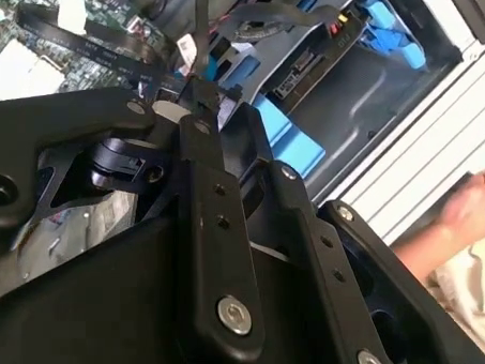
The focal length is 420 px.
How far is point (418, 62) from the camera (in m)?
0.219
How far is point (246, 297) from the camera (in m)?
0.069
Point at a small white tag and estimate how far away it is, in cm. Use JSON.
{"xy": [71, 4], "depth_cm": 20.3}
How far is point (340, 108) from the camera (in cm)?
27.1
